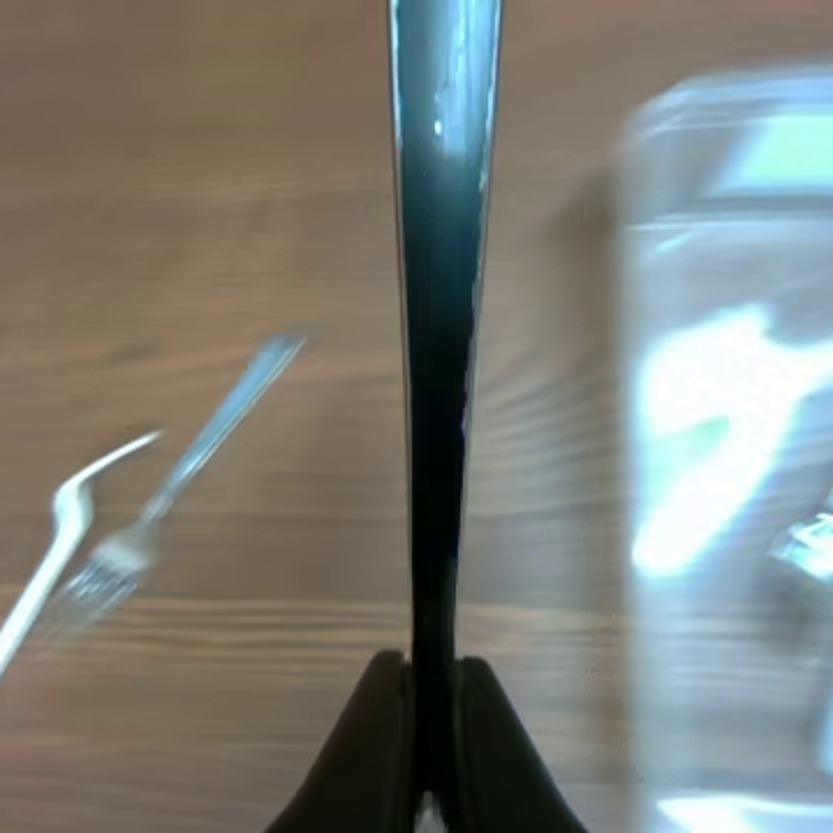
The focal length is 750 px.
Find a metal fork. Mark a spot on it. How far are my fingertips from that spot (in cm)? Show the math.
Where the fingertips would meet: at (428, 685), depth ≈ 9.5 cm
Metal fork: at (121, 558), depth ≈ 36.3 cm
Ahead = object depth − fingertip depth = 36.3 − 9.5 = 26.8 cm
Right of the fingertips ≈ -15.2 cm
Down from the fingertips ≈ 3.4 cm
Total distance = √(ahead² + right² + down²) = √(26.8² + (-15.2)² + 3.4²) = 31.0 cm
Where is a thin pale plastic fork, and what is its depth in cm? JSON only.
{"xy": [70, 498], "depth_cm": 37.0}
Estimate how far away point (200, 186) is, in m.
0.39
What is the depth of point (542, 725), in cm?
34.1
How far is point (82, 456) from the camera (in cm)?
37.2
